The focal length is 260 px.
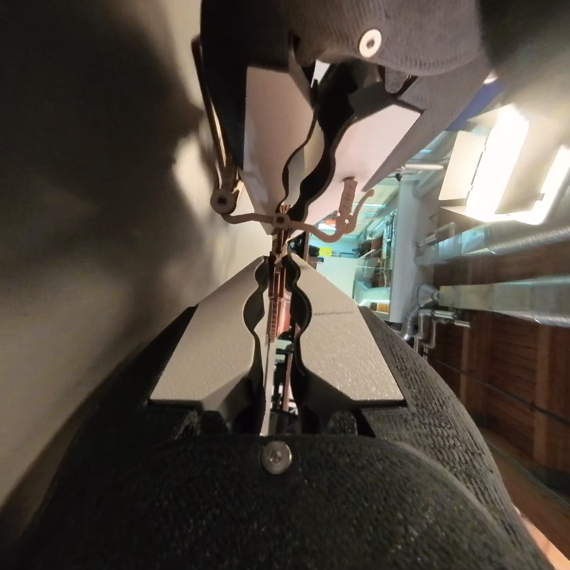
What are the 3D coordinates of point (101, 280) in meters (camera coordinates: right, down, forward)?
(-0.048, -0.001, 0.065)

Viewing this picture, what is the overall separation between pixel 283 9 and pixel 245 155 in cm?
4.6

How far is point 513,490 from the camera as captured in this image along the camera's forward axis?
8.371 ft

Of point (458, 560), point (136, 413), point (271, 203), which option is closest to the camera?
point (458, 560)

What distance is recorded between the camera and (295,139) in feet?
0.325

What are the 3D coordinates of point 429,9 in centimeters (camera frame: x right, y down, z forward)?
(3.7, -7.0, 6.5)

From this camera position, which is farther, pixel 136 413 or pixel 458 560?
pixel 136 413

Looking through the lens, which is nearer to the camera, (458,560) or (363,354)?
(458,560)

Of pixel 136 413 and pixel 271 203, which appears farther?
pixel 271 203

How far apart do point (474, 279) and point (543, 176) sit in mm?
4154

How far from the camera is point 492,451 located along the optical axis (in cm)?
304.4

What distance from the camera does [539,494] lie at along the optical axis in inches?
95.00

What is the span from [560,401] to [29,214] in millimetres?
3835

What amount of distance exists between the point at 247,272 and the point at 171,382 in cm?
5.8

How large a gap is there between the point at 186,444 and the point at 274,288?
0.302 feet

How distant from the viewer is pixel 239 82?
0.264 ft

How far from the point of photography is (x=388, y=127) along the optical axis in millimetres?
98

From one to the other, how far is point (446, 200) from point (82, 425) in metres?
0.928

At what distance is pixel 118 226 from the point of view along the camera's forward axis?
2.71 inches

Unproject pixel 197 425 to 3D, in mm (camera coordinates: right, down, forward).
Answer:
(-21, 33, 61)

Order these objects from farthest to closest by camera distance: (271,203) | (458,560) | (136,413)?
(271,203) > (136,413) > (458,560)

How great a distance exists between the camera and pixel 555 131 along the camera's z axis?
0.460 m

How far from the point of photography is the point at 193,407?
0.064 metres
